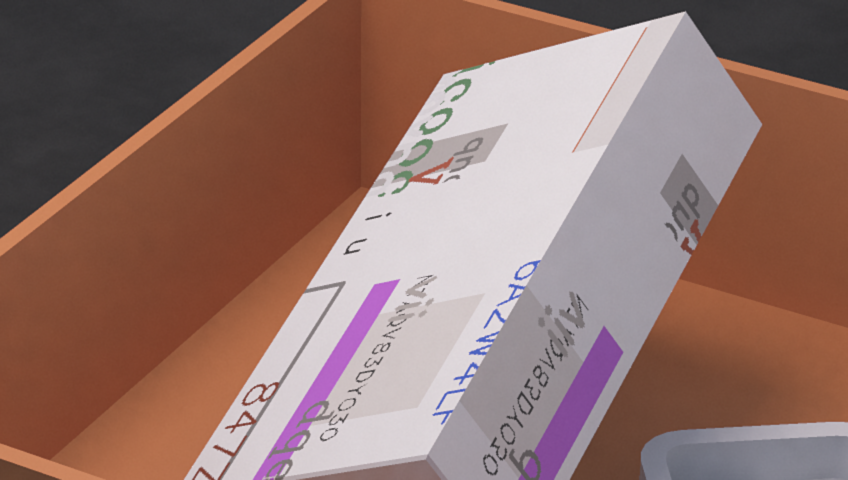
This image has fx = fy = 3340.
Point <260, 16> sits 1115 mm from the camera.
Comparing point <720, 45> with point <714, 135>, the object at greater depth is point <720, 45>.
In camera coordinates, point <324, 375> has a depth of 822 mm.
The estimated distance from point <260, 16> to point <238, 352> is 210 mm.
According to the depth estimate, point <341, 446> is 789 mm from the camera.
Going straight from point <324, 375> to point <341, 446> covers 37 mm.
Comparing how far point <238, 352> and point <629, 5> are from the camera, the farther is point <629, 5>.
